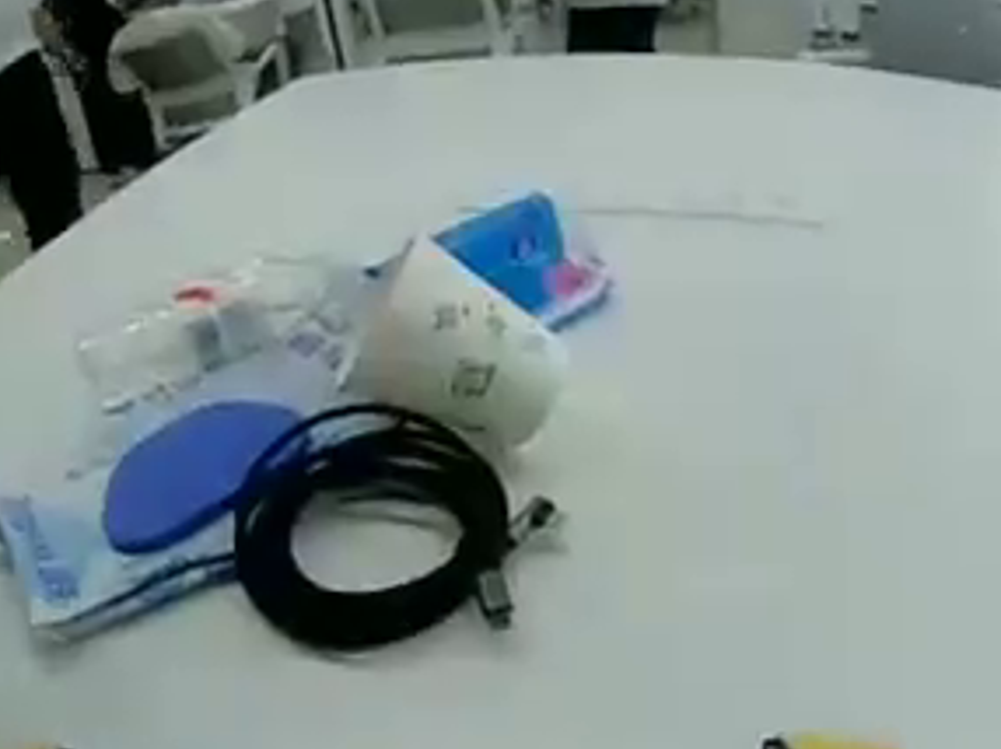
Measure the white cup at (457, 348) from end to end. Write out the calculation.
Physical size ≈ 8.3 cm
Endpoints: (377, 308), (555, 397)
Apparent size = √((555 - 377)² + (397 - 308)²) = 199 px
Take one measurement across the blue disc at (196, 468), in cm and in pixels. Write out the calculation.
Physical size ≈ 10.7 cm
Endpoints: (105, 529), (289, 406)
Apparent size = √((289 - 105)² + (529 - 406)²) = 221 px
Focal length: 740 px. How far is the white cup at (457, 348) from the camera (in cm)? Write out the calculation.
Depth = focal length × physical size / apparent size = 740 × 8.3 / 199 = 30.9 cm
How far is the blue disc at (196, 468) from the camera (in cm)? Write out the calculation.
Depth = focal length × physical size / apparent size = 740 × 10.7 / 221 = 35.8 cm
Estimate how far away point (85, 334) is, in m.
0.508
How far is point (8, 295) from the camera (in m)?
0.616
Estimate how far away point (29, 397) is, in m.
0.452
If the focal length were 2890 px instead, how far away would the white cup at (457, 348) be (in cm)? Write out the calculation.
Depth = focal length × physical size / apparent size = 2890 × 8.3 / 199 = 120.5 cm
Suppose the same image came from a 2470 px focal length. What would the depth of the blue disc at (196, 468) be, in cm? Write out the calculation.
Depth = focal length × physical size / apparent size = 2470 × 10.7 / 221 = 119.6 cm
